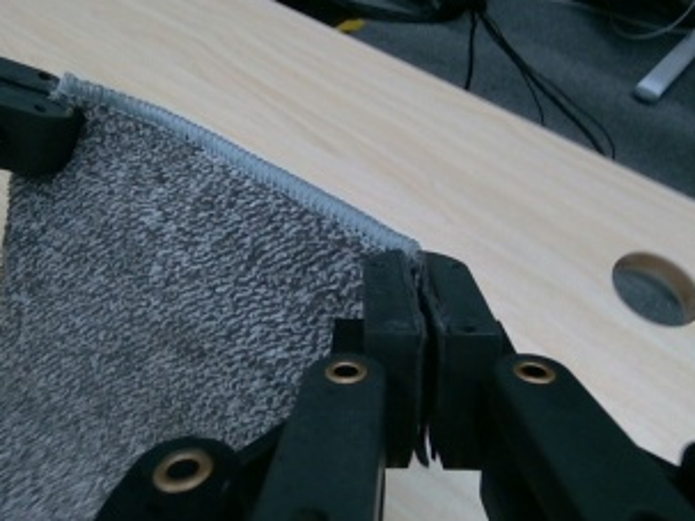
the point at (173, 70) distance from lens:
37.5 centimeters
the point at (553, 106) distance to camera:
137.4 centimeters
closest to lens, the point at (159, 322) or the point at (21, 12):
the point at (159, 322)
